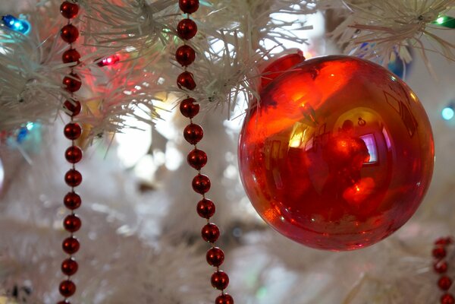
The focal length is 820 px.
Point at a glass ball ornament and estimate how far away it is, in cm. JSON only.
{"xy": [337, 153], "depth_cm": 28.8}
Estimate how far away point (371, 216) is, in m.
0.29
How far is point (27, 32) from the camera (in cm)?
35.0
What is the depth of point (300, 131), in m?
0.29
